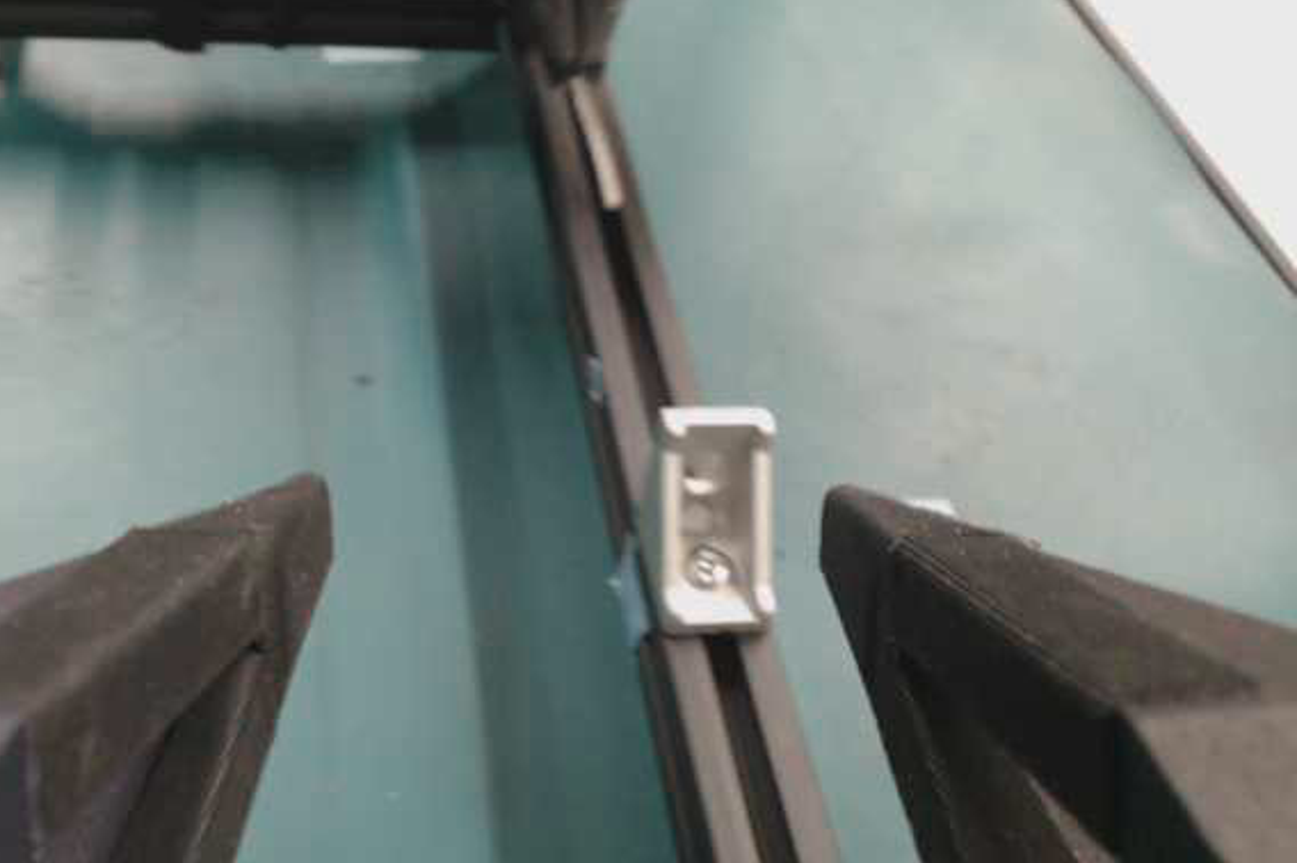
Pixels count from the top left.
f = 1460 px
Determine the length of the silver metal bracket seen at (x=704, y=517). Approx. 38mm.
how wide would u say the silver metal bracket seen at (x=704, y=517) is Approx. 23mm.
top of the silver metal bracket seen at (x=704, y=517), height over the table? Approx. 63mm.
